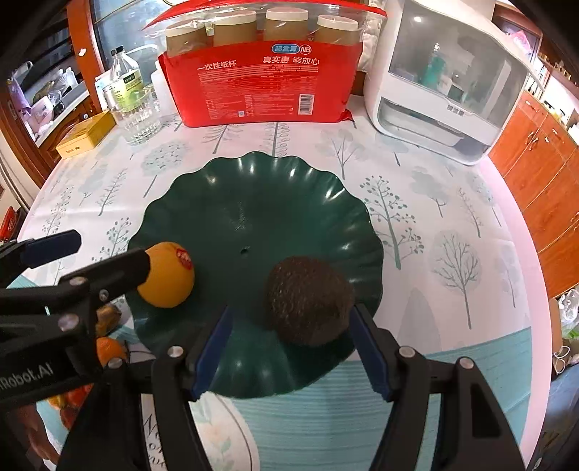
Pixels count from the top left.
please estimate depth for the avocado at (308, 301)
(Unit: cm) Reply in plain English.
Depth: 13.2 centimetres.
In this picture, how far from the camera is pixel (389, 253) (cm)? Reply in plain English.
Approximately 21.4 centimetres.
What is the depth value of pixel (195, 412) (cm)? Reply in plain English.
Pixel (195, 412) sits about 13.9 centimetres away.
